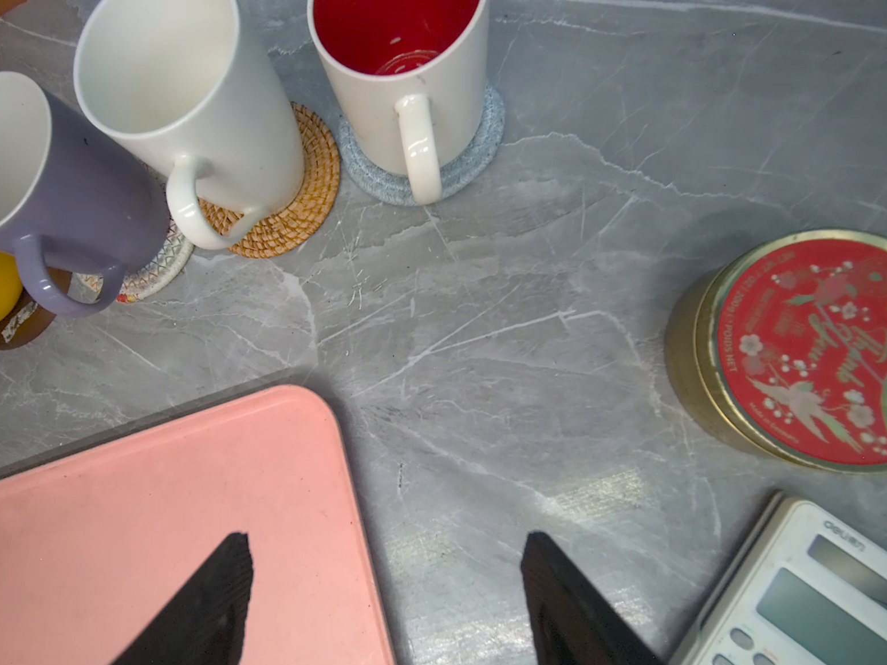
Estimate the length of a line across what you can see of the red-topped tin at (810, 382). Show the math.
True span: about 9.5 cm
Edge pixels: (810, 230), (810, 466)
Apparent span = 466 - 230 = 236 px
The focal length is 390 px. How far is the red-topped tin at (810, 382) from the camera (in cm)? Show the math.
Distance = focal length * true span / apparent span = 390 * 9.5 / 236 = 15.7 cm
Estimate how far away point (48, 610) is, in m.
0.253
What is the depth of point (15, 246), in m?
0.200
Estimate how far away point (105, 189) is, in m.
0.221
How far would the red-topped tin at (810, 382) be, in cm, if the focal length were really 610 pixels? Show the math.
Distance = focal length * true span / apparent span = 610 * 9.5 / 236 = 24.6 cm
